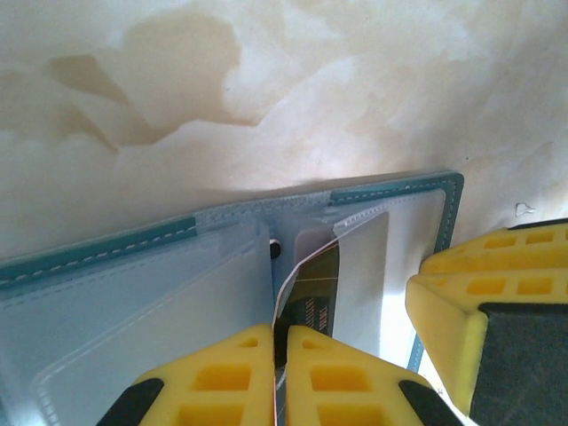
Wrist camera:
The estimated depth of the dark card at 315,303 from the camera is 9.6 cm.
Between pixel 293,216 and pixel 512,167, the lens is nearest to pixel 293,216.
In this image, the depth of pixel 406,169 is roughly 11.9 cm.
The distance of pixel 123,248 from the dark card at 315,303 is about 5.2 cm.
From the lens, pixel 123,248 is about 8.8 cm away.
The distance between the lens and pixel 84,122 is 7.5 cm.
